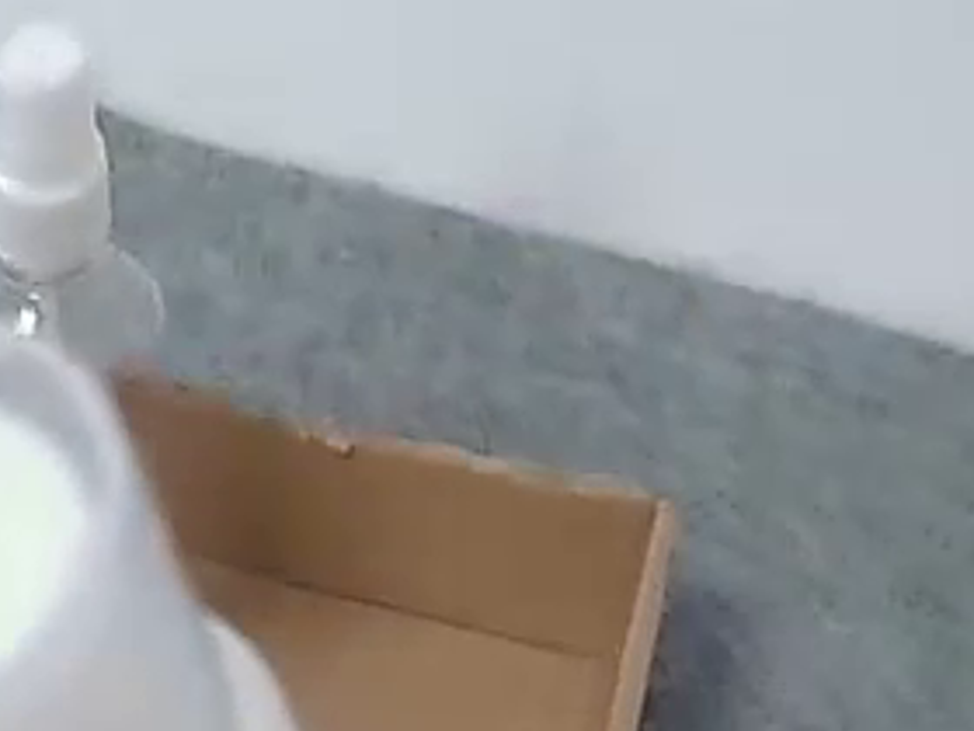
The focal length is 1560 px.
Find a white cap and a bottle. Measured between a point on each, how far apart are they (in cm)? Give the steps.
White cap: pixel (40, 151), depth ≈ 25.9 cm
Bottle: pixel (57, 280), depth ≈ 28.2 cm
Offset in the image plane ≈ 1.7 cm
Depth offset = 28.2 − 25.9 = 2.3 cm
Total distance = √(offset in the image plane² + depth offset²) = √(1.7² + 2.3²) = 2.9 cm
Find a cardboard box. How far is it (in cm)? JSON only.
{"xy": [450, 610], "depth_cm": 35.3}
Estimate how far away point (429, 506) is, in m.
0.33
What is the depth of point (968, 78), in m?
0.37
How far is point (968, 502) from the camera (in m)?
0.38
